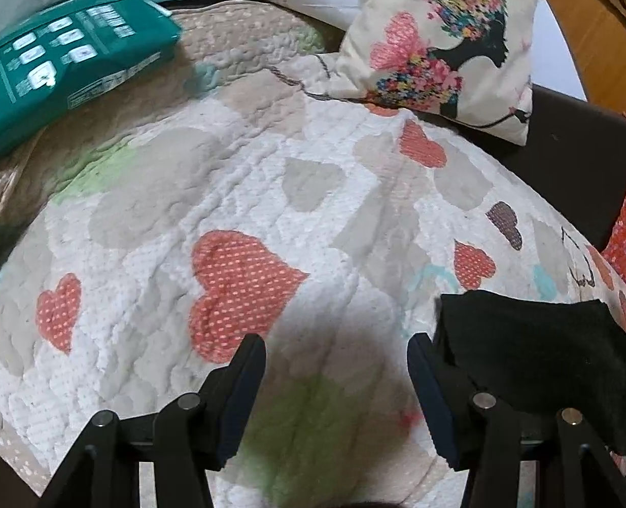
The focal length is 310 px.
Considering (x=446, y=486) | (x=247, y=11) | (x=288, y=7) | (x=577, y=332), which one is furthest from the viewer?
(x=288, y=7)

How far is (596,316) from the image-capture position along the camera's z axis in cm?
28.1

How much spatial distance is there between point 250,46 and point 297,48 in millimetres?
108

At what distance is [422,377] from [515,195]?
447mm

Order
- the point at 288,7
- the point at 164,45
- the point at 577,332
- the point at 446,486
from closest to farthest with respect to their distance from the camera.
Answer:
the point at 446,486
the point at 164,45
the point at 577,332
the point at 288,7

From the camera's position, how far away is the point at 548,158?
455 millimetres

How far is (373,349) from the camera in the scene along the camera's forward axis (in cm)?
21.0

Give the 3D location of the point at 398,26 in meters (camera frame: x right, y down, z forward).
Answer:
(0.102, -0.290, 0.308)

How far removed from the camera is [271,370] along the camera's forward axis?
18.0cm

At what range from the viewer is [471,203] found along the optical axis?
1.185 ft

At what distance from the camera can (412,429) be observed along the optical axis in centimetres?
19.1

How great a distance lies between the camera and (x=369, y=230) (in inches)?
9.95

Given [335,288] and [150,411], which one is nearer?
[150,411]

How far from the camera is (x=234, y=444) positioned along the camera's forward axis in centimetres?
7.2

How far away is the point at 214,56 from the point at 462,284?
1.262 ft

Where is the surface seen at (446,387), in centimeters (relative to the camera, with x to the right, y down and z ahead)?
(3.7, 3.8, 7.7)

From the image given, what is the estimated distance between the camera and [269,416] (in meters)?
0.167

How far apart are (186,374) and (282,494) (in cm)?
9.6

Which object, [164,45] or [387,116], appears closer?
[164,45]

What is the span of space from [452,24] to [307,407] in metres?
0.465

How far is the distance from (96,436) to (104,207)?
173 millimetres

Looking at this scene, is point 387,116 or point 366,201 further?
point 387,116

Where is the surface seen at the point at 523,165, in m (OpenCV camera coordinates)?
(0.408, -0.176, 0.492)
